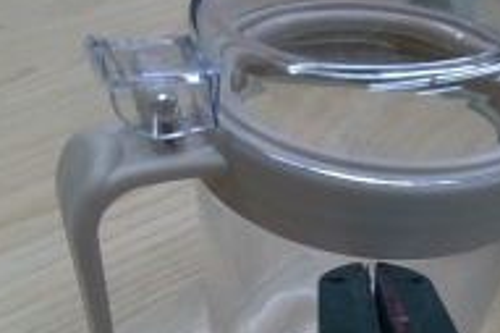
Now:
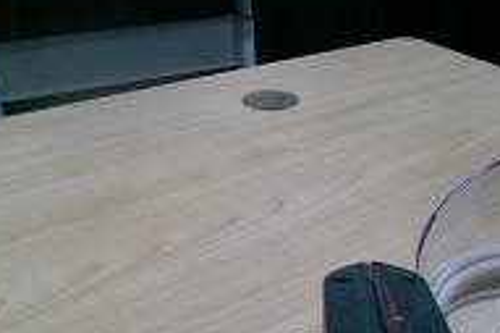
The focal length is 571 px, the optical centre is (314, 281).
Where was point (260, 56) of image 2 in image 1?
out of view
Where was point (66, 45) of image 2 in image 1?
out of view
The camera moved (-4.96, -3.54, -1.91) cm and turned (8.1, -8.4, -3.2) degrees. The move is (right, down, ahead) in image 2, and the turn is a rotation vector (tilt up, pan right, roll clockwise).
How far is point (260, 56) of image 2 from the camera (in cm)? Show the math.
In image 1: out of view, so can't triangulate
Depth by eye ≈ 184.6 cm
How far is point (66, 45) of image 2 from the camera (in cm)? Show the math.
In image 1: out of view, so can't triangulate
Depth by eye ≈ 148.9 cm
